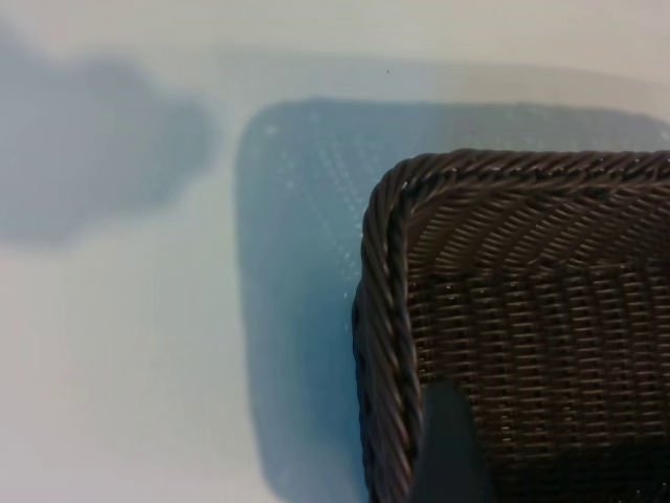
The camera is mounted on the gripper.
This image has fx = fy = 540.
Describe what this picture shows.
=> A dark brown wicker basket with a braided rim, seen from above and partly out of frame, sits on a pale surface with bluish shadows.
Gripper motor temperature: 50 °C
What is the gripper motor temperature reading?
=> 50 °C
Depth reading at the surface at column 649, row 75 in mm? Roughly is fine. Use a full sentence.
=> In this image, the depth of the surface at column 649, row 75 is roughly 207 mm.
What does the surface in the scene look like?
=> It is a smooth, whitish surface with soft bluish shadows on it.
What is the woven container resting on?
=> The dark brown woven basket is on a pale, smooth surface.
